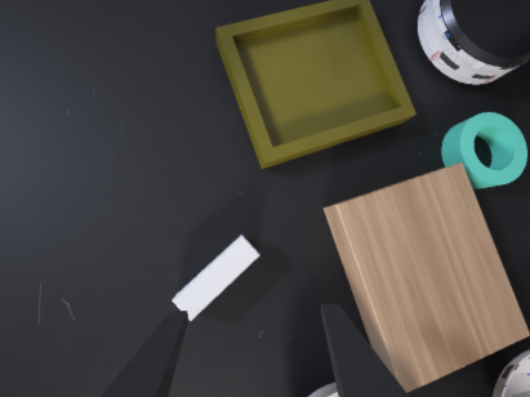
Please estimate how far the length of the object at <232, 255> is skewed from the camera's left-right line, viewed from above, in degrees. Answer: 43 degrees
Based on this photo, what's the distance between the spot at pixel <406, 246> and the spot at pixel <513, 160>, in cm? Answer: 10.8 centimeters
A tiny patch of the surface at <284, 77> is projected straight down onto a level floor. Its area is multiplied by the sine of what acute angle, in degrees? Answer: 90 degrees
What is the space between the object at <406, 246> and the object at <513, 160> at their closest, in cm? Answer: 0.8 centimeters
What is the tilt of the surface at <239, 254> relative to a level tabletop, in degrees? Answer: 0 degrees
